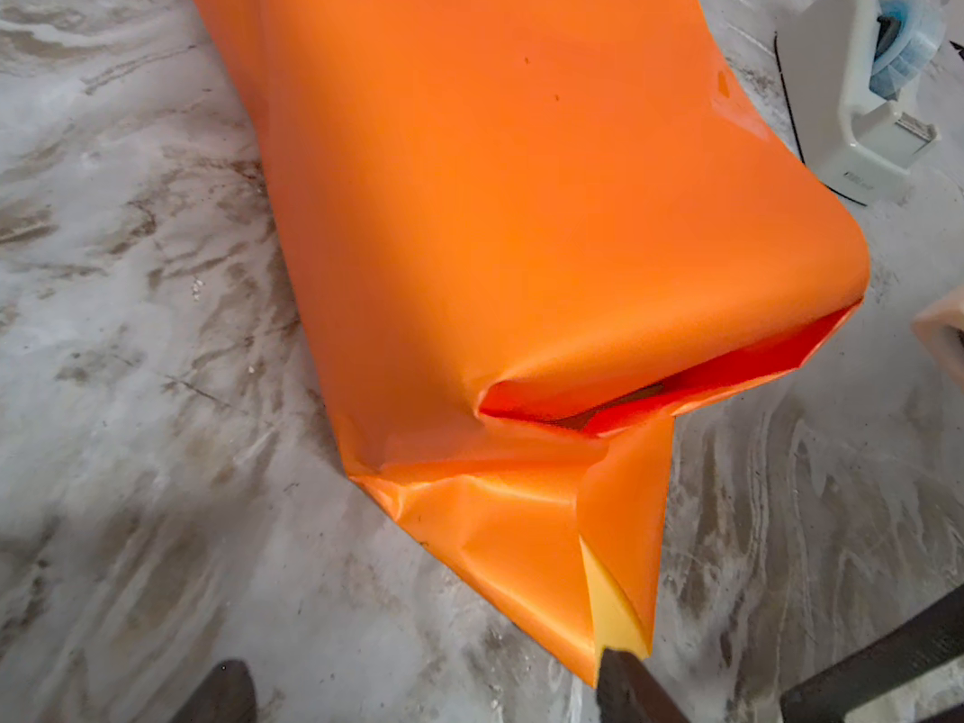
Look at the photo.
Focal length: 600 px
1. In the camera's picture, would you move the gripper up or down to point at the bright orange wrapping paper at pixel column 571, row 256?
up
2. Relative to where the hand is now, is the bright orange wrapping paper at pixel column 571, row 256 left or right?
right
